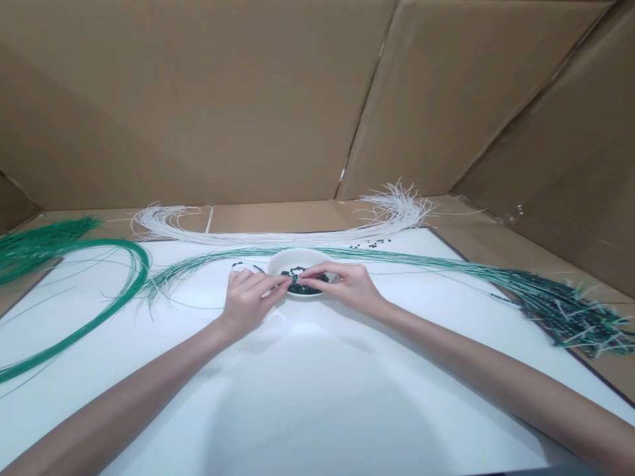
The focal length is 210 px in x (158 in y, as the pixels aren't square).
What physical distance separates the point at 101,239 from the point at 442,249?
2.364 ft

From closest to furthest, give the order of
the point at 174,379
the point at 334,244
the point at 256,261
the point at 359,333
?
the point at 174,379
the point at 359,333
the point at 256,261
the point at 334,244

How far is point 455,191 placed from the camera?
2.373 ft

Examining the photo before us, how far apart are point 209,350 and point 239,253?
8.65 inches

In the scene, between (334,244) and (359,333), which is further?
(334,244)

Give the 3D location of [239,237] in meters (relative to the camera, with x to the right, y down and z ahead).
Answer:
(-0.164, -0.002, 0.416)

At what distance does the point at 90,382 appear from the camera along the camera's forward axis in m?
0.175

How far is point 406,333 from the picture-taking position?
0.269 metres

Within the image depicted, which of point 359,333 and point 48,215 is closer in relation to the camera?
point 359,333

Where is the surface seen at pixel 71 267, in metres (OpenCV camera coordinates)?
(-0.453, 0.074, 0.295)

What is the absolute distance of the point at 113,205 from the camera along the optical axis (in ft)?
3.313

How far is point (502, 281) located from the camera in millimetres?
425

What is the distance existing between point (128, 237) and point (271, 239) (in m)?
0.317

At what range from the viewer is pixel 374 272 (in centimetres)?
40.2

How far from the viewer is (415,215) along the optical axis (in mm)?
544

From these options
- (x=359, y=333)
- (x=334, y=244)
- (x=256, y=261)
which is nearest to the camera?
(x=359, y=333)

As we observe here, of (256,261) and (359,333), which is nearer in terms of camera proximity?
(359,333)

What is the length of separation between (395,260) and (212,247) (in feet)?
1.176

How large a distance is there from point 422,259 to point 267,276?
12.93 inches

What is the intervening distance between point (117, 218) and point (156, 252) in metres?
0.207

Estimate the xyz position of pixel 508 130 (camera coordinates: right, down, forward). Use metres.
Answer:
(0.408, -0.319, 0.574)

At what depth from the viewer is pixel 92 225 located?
383 millimetres

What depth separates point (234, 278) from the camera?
267mm
